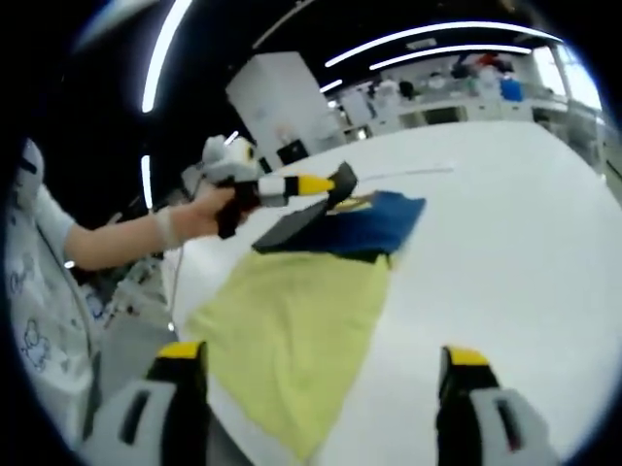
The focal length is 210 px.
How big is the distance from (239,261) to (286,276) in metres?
0.190

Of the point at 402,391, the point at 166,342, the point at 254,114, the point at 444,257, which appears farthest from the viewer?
the point at 254,114

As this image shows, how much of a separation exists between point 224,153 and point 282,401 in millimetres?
316

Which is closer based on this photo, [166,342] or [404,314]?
[404,314]

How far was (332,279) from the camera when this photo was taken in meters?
0.268

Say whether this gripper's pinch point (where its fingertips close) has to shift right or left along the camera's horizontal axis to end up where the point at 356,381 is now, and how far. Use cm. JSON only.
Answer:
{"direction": "right", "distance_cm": 2.0}

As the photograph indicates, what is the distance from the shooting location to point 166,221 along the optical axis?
0.769ft

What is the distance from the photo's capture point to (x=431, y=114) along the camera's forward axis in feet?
7.181

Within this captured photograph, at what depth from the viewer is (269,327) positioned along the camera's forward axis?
249 mm

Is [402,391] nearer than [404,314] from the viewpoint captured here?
Yes

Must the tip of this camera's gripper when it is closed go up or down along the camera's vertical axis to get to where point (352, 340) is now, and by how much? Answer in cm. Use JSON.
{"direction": "down", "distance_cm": 3.3}

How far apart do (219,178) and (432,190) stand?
360mm

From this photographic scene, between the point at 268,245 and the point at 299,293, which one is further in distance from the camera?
the point at 268,245

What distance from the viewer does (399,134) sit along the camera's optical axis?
0.823 meters

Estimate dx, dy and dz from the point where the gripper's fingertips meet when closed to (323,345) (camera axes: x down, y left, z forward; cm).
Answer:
(4.3, 0.8, 6.7)

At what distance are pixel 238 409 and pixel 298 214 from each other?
43.8 cm

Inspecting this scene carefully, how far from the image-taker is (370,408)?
12.5cm

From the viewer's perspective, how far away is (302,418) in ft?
0.446

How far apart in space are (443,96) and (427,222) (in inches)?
148.73

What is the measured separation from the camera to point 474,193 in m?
0.261

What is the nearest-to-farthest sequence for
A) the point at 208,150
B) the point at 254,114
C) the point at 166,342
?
the point at 208,150 < the point at 166,342 < the point at 254,114

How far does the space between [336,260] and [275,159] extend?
3097 mm

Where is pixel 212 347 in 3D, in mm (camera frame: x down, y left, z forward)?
(155, 172, 266)

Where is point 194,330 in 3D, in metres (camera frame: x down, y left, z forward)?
(0.158, 0.246, 0.323)

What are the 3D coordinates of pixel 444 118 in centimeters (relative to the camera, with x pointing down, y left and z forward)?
(-193.6, -183.2, 211.9)

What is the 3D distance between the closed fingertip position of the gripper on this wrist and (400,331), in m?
0.080

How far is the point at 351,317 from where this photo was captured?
0.205 meters
